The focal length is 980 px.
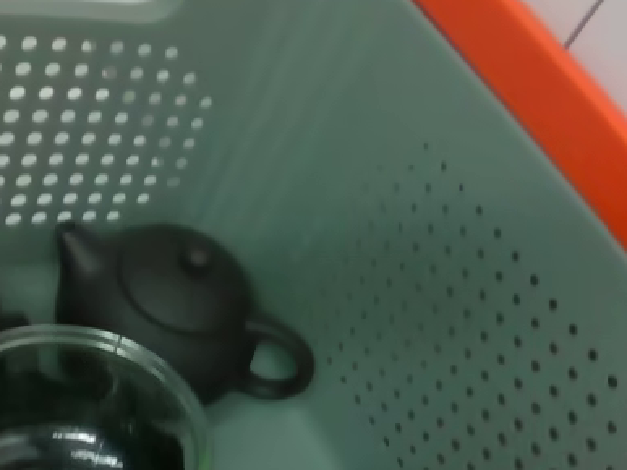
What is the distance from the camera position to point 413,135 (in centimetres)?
34.5

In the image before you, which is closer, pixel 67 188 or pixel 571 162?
pixel 571 162

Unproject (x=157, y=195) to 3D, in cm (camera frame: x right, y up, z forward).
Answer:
(-6.4, 1.6, 40.6)

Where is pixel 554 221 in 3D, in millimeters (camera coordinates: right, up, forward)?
(75, 4, 307)

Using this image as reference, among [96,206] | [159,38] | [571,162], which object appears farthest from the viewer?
[96,206]

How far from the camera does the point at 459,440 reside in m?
0.353

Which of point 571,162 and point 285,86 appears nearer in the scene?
point 571,162

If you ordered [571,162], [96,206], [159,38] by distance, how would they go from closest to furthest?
[571,162] < [159,38] < [96,206]

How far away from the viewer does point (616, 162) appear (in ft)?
0.951

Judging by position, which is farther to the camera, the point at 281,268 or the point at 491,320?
the point at 281,268

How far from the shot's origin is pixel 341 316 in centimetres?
39.2

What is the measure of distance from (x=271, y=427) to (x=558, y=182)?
16.9cm

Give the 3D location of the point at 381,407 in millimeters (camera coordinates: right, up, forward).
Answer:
(27, -68, 382)

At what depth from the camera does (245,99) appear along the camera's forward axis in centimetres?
38.0

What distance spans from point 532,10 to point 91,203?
0.602 ft

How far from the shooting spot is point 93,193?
38.9cm

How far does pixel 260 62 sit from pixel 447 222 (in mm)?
93

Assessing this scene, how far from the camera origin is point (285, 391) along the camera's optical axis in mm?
405

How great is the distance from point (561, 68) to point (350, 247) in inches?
4.51

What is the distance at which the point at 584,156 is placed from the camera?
0.975 feet

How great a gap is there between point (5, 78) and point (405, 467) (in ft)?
0.665

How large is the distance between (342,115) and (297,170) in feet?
0.115

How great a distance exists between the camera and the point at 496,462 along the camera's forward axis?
0.341 m
